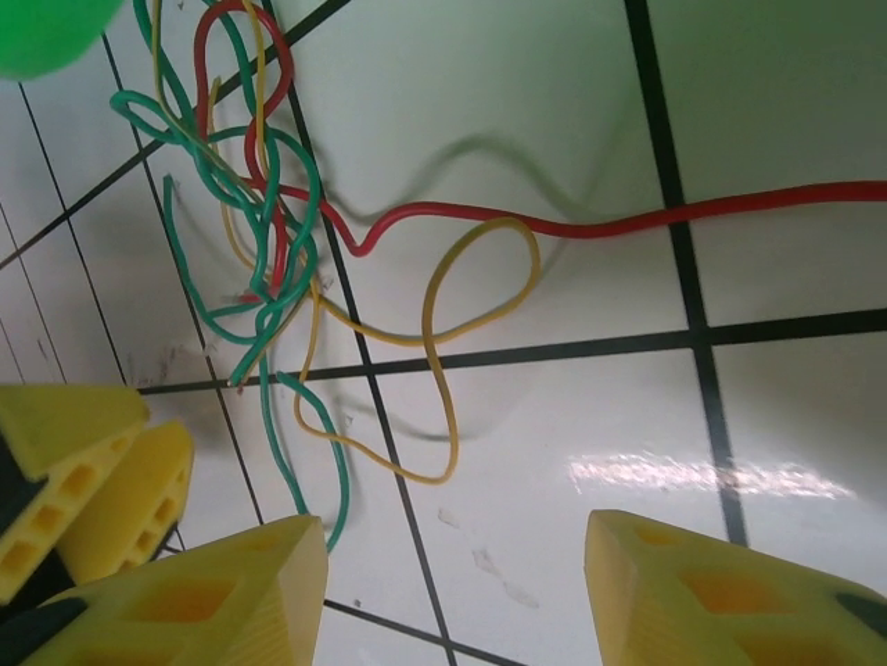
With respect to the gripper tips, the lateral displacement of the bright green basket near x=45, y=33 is 38 millimeters to the left.
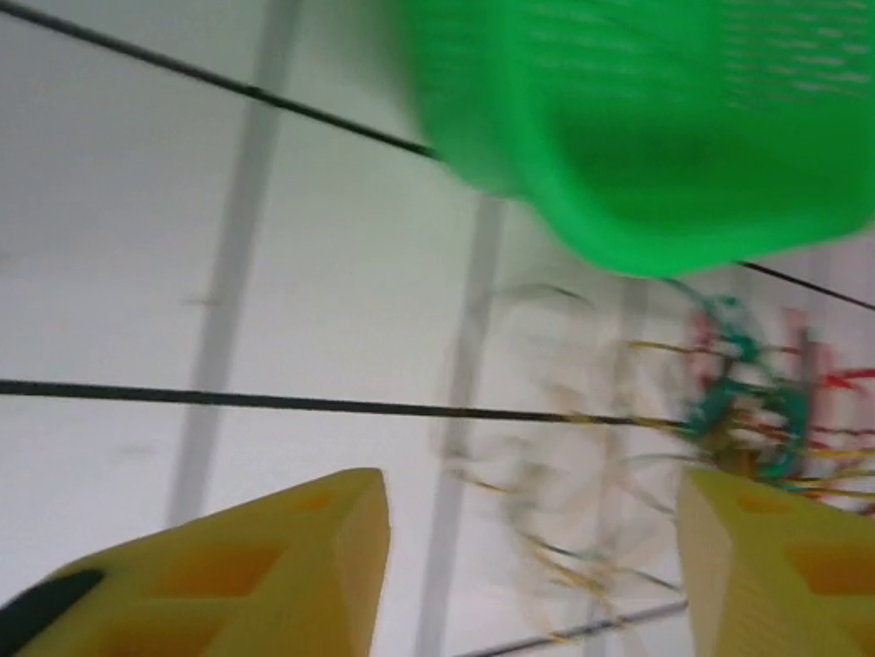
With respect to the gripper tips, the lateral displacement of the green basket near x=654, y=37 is 66 millimeters to the right.
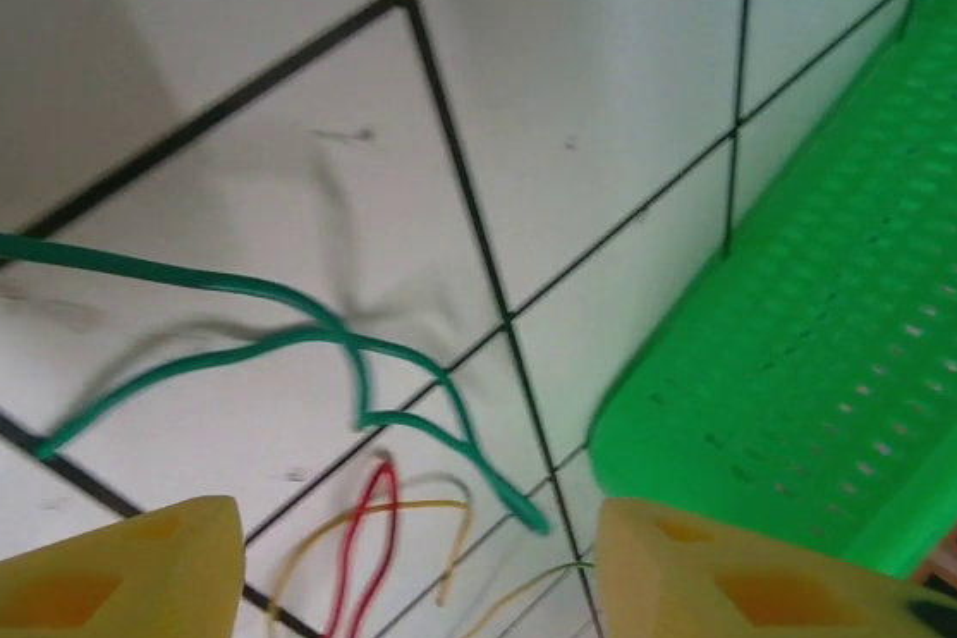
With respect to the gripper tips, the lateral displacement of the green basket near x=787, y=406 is 114 millimeters to the right.
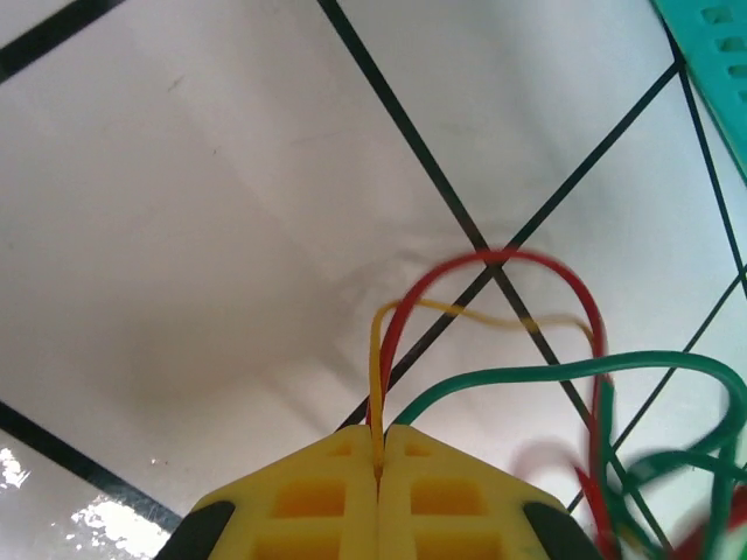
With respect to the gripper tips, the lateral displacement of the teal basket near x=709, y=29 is 95 millimeters to the right.
